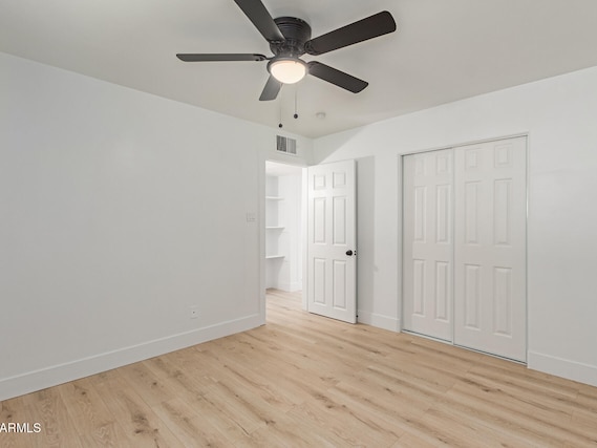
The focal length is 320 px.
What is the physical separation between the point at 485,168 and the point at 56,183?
13.0 feet

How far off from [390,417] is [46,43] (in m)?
3.57

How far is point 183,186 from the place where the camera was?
339 cm

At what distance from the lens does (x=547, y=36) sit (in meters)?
2.14

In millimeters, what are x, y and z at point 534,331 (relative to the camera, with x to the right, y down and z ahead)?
(2130, 964, 2829)

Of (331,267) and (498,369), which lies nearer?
(498,369)

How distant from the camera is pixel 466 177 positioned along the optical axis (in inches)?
130

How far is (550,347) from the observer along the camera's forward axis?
2744 mm

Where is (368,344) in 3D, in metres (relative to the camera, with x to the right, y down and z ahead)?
(0.76, 1.31, 3.42)

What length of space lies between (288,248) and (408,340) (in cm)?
312

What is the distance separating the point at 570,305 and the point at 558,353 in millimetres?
424

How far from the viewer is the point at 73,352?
2.71 metres

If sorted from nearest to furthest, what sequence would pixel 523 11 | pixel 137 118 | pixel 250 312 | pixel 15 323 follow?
pixel 523 11, pixel 15 323, pixel 137 118, pixel 250 312

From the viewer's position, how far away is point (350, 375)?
2.75 metres

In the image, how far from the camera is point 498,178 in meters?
3.10

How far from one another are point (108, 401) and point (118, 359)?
1.99 ft

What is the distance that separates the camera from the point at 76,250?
8.98ft

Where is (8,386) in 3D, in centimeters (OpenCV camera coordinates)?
(-218, 122, 241)

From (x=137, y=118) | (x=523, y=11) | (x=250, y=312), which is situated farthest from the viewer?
(x=250, y=312)

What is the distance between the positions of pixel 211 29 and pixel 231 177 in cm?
183

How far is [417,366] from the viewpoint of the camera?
2.90m

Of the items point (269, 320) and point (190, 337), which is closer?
point (190, 337)

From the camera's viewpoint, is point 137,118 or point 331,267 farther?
point 331,267
